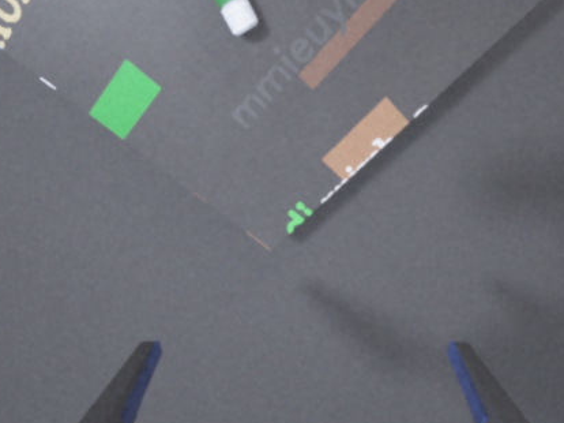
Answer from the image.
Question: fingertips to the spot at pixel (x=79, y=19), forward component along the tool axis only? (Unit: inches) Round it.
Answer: 2in

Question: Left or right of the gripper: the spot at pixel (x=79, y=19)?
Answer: left

